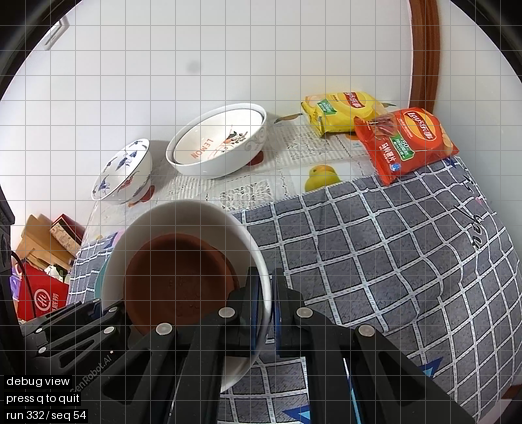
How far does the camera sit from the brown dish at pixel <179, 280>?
12.3 centimetres or so.

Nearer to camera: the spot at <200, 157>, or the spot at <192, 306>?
The spot at <192, 306> is closer to the camera.

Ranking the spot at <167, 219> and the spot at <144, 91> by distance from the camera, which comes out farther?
It's the spot at <144, 91>.

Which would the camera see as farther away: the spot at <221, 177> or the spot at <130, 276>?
The spot at <221, 177> sits farther back.

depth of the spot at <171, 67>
28.9 centimetres or so.

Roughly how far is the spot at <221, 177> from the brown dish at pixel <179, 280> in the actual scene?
Somewhere around 25.5 centimetres.

